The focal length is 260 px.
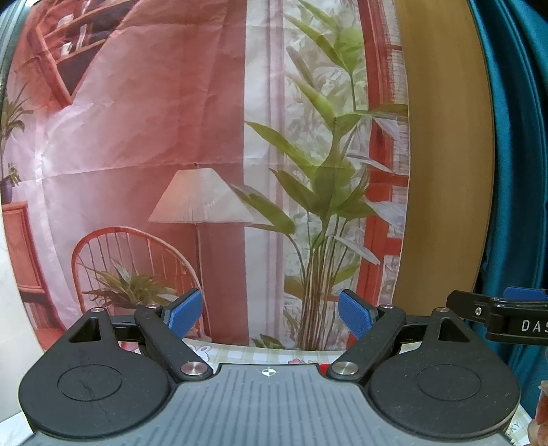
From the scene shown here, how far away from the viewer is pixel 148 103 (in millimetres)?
470

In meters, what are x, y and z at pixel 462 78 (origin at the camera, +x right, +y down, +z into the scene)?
(0.550, -0.432, 0.465)

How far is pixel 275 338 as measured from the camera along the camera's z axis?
0.681 meters

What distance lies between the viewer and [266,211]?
0.554m

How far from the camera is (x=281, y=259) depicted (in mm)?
594

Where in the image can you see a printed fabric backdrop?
[206,154]

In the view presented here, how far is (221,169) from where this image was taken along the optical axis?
1.710ft

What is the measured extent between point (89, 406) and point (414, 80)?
0.765 m

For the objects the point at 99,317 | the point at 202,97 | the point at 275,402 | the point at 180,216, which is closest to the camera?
the point at 275,402

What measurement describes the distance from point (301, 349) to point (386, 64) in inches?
31.18

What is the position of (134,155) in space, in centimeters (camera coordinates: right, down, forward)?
(-30.2, -17.0, 49.9)

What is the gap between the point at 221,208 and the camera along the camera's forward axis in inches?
21.53

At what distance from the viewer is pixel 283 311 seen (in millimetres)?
645

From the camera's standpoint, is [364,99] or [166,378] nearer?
[166,378]

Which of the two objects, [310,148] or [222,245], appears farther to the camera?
[222,245]

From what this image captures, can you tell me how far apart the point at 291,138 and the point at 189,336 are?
1.993ft

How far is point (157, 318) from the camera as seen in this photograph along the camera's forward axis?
3.39 inches

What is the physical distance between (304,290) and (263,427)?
1.957ft
